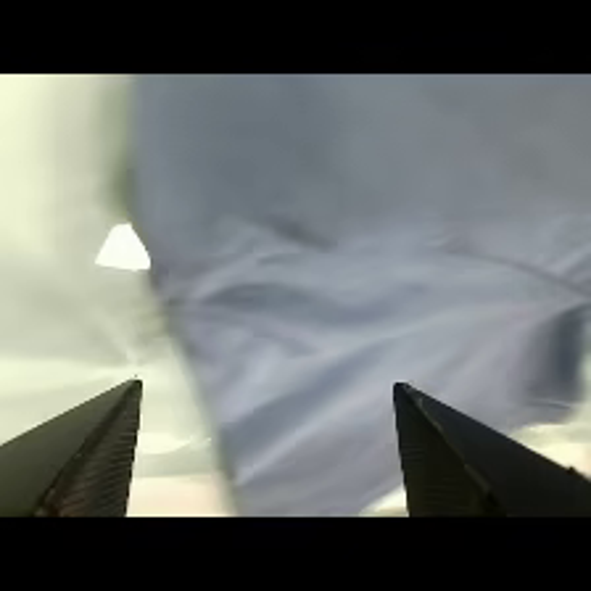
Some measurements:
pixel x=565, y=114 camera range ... 7.5 inches.
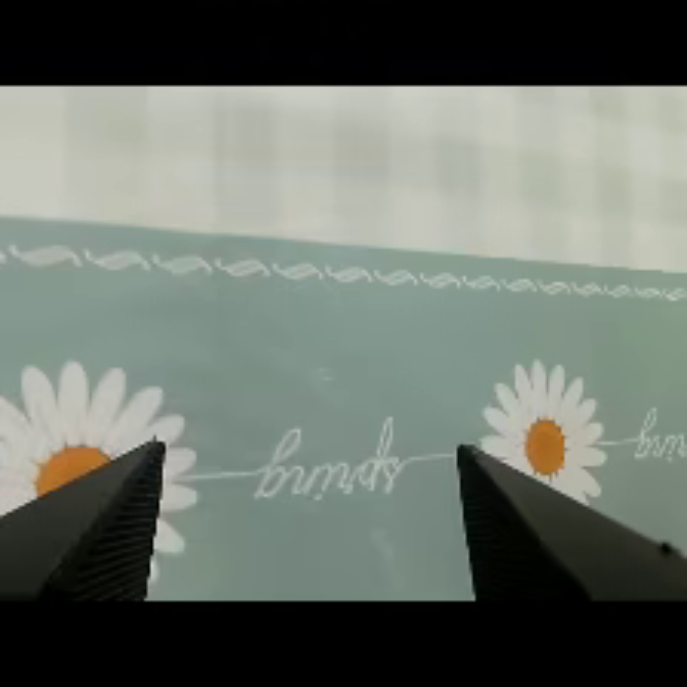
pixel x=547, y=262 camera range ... 20.6 inches.
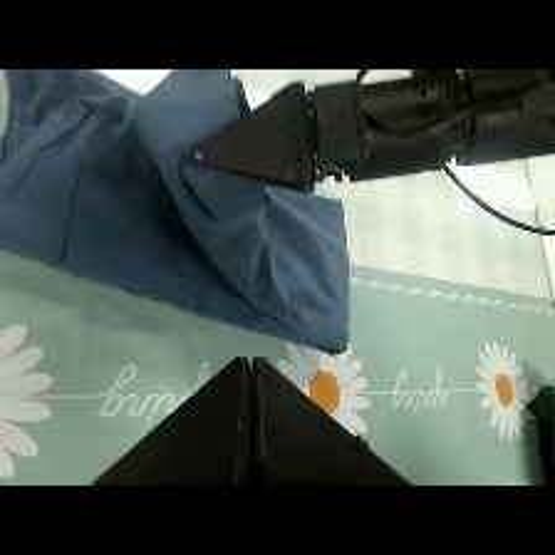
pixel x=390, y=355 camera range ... 24.0 inches.
